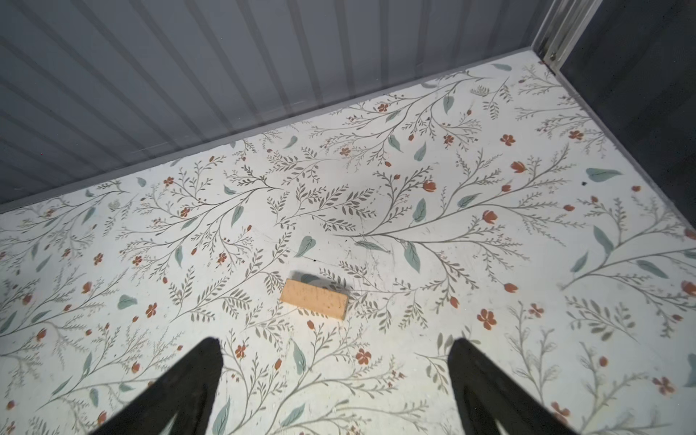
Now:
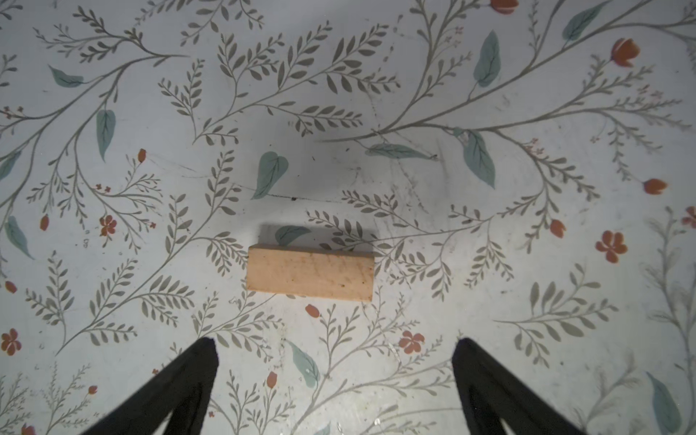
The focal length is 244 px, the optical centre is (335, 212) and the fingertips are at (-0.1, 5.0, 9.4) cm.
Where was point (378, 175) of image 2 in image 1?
[359, 256]
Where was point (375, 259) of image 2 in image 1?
[349, 300]
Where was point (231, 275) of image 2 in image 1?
[273, 295]
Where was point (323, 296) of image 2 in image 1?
[317, 311]
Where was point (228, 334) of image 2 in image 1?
[262, 329]
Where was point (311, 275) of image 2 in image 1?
[313, 298]
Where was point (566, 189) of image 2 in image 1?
[459, 280]
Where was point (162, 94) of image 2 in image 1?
[267, 203]
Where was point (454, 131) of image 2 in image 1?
[400, 240]
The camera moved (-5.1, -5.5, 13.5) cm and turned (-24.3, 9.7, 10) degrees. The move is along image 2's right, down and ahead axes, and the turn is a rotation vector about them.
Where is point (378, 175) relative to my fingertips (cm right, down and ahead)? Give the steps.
Match in image 1: (359, 256)
Lens distortion: small
Without the rotation = (359, 256) rotated by (24.3, -9.7, -10) degrees = (315, 150)
Disparity in x = 315 - 378 = -63 px
Pixels from centre = 315 - 335 = -20 px
Depth = (focal length * move right - pixels from centre * move ahead) / disparity = (244 * (-5.1) - (-20) * 13.5) / (-63) = (-1244.4 - (-270)) / (-63) = -974.4 / (-63) = 15.5 cm
Right of the camera ~ 2.7 cm
Down from the camera ~ -2.1 cm
From the fingertips = (right, down, depth) - fingertips = (2.7, -2.1, 15.5) - (-0.1, 5.0, 9.4) = (2.8, -7.1, 6.1) cm
Would the fingertips close on that exact spot? no
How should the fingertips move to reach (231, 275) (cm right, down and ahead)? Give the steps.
Match in image 1: (273, 295)
Lens distortion: small
Without the rotation = (273, 295) rotated by (24.3, -9.7, -10) degrees = (238, 203)
Disparity in y = 203 - 275 = -72 px
Pixels from centre = 203 - 212 = -9 px
Depth = (focal length * move down - pixels from centre * move ahead) / disparity = (244 * (-5.5) - (-9) * 13.5) / (-72) = (-1342 - (-121.5)) / (-72) = -1220.5 / (-72) = 17.0 cm
Right of the camera ~ -7.2 cm
Down from the camera ~ 4.1 cm
From the fingertips = (right, down, depth) - fingertips = (-7.2, 4.1, 17.0) - (-0.1, 5.0, 9.4) = (-7.1, -0.9, 7.6) cm
Would the fingertips close on that exact spot? no
